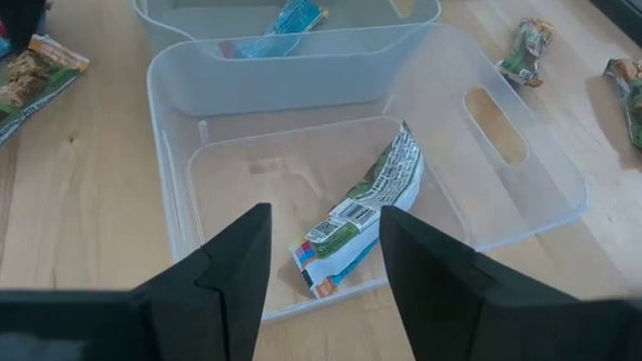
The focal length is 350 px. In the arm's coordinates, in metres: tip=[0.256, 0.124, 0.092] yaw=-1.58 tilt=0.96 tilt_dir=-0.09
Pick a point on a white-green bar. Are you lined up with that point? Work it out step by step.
White-green bar: at (365, 208)
Where the gripper would land if lowered vertically: (292, 305)
Offset right in the image ~ 0.040 m
Offset up in the image ~ 0.049 m
Image right, in the arm's axes = (cos(yaw), sin(yaw)) = (cos(-1.58), sin(-1.58)) = (-0.009, -1.000)
Image up, in the arm's axes = (-sin(yaw), cos(yaw)) = (1.000, -0.009)
Move = offset right * image right + offset up * image up = 0.040 * (-0.009, -1.000) + 0.049 * (1.000, -0.009) = (0.049, -0.040) m
New position = tip + move = (0.256, 0.124) + (0.049, -0.040) = (0.305, 0.084) m
Distance to move = sqrt(0.049**2 + (-0.040)**2) = 0.063 m
Lined up (within 0.02 m)? 0.063 >= 0.02, so no
